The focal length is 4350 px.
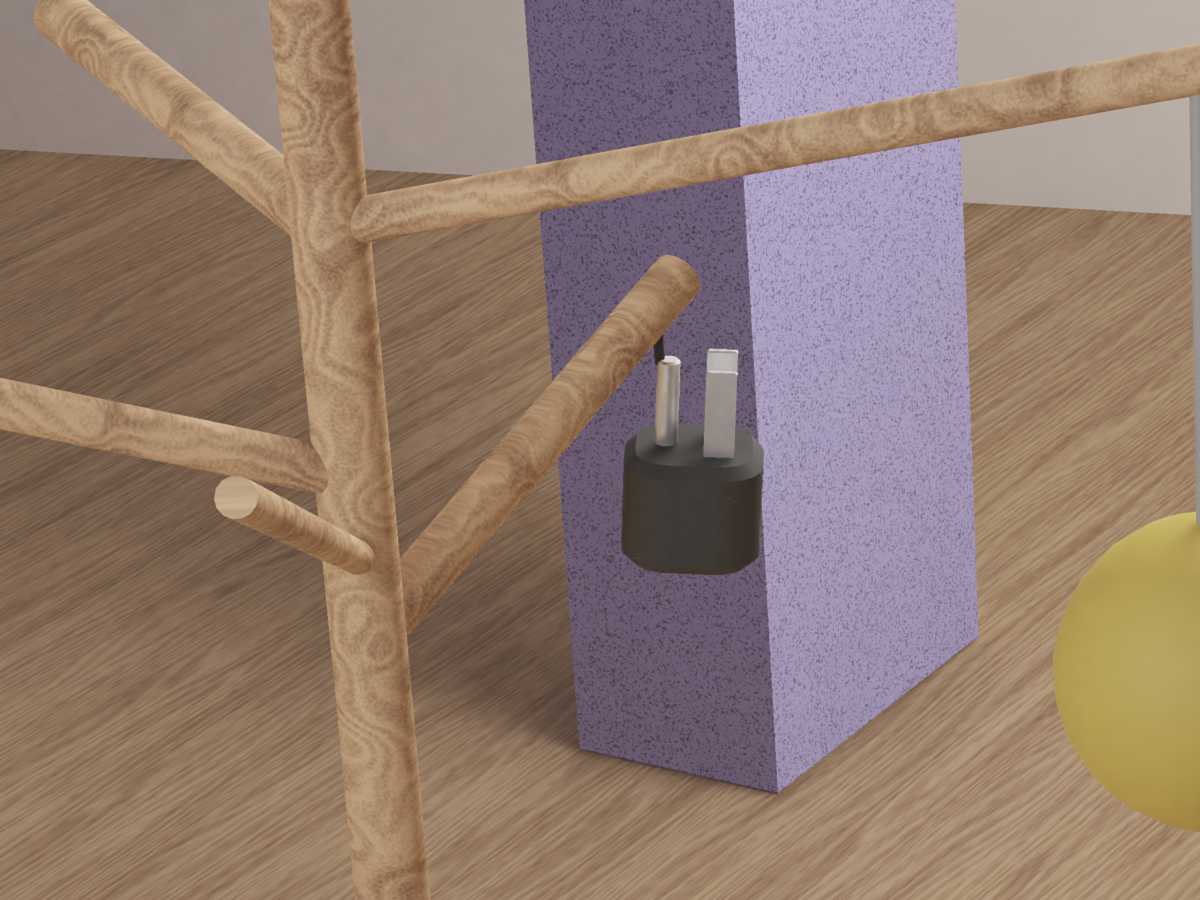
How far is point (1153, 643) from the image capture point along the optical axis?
0.75 meters

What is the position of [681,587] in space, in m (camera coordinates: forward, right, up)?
(3.074, 0.058, -0.097)

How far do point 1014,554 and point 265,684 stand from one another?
2.004ft

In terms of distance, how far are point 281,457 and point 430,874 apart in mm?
2226

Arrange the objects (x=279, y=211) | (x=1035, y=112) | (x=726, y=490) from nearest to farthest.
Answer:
(x=1035, y=112), (x=279, y=211), (x=726, y=490)

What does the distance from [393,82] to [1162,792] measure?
3744 mm

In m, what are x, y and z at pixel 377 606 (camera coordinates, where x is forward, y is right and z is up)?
(0.823, -0.042, -0.030)

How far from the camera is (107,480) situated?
12.290 ft

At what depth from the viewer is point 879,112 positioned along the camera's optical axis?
0.75 metres

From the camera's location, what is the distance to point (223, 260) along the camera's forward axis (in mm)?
4271

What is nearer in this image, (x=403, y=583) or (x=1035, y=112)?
(x=1035, y=112)

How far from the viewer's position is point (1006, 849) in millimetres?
2995

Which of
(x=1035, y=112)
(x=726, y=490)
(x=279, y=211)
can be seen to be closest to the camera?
(x=1035, y=112)

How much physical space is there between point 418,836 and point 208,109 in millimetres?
146

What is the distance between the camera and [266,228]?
435.5cm

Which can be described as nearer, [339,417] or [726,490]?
[339,417]

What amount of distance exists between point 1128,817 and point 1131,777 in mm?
2293

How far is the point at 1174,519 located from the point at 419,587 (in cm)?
15.2

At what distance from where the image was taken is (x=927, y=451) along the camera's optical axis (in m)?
3.20

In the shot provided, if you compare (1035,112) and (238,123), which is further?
(238,123)

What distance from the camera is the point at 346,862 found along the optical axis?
119.76 inches

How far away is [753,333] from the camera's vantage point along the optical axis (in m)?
2.96

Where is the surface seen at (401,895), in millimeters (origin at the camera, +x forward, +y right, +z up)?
(845, -39, -87)
